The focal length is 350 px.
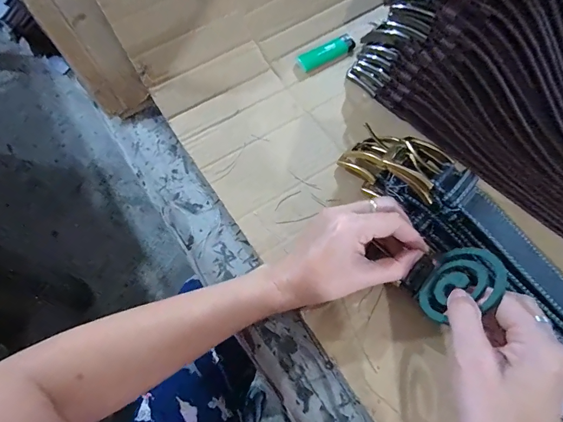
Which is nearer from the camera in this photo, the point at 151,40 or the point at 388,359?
the point at 388,359

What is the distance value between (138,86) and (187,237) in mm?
197

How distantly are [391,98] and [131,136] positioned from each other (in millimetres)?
316

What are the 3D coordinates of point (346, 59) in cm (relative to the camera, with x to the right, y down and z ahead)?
(8.5, -19.9, 46.4)

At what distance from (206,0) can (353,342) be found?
0.41 meters

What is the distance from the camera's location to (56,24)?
39.0 cm

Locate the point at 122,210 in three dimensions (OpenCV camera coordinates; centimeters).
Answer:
(-58.5, -0.1, 130.2)

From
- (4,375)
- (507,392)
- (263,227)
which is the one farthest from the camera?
(263,227)

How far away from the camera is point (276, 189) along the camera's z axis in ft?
1.27

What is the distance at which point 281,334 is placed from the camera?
31.9 centimetres

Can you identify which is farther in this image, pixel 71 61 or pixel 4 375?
pixel 71 61

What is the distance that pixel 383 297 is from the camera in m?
0.33

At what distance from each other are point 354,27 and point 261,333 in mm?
417

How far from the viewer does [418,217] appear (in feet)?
1.12

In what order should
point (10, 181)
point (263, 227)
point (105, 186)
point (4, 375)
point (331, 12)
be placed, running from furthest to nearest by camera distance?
point (10, 181) → point (105, 186) → point (331, 12) → point (263, 227) → point (4, 375)

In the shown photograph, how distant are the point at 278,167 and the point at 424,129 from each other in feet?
0.58

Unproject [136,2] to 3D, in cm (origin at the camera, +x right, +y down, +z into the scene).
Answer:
(-16.0, -23.1, 39.2)

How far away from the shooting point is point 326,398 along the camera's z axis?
0.974 ft

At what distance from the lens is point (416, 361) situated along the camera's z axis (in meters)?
0.31

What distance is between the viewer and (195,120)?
1.405ft

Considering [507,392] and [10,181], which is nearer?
[507,392]

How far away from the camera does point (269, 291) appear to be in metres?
0.29

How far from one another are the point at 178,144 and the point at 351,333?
285 mm
